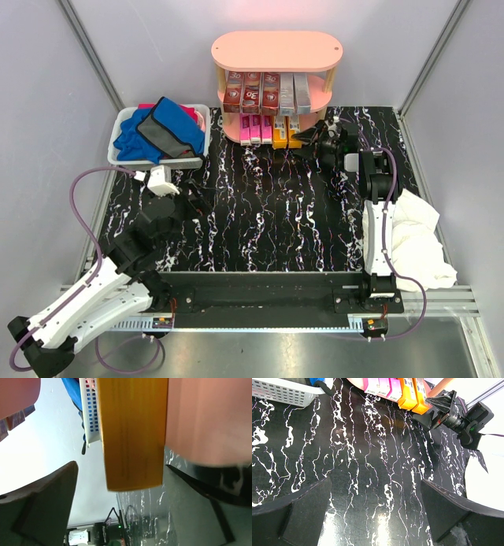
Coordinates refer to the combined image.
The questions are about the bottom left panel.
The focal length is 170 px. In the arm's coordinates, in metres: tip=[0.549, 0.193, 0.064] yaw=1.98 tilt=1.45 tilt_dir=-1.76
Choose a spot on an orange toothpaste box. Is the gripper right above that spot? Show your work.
Orange toothpaste box: pixel (132, 424)
Spot straight below the gripper: (178, 462)
Error right in the image ≈ 0.036 m (measured parallel to the ground, though from here the point appears left of the landing spot)
Error up in the image ≈ 0.042 m
Image right, in the arm's axes = (cos(yaw), sin(yaw)) = (cos(1.98), sin(1.98)) = (-0.398, 0.917)
Image up, in the arm's axes = (-sin(yaw), cos(yaw)) = (-0.917, -0.398)
Move = error right · image right + error up · image up = 0.036 · (-0.398, 0.917) + 0.042 · (-0.917, -0.398) = (-0.053, 0.016) m
Goal = tip + move = (0.549, 0.193) + (-0.053, 0.016) = (0.496, 0.209) m
Length of the move = √((-0.053)² + 0.016²) = 0.055 m
Lined up (within 0.02 m)? 0.055 ≥ 0.02, so no
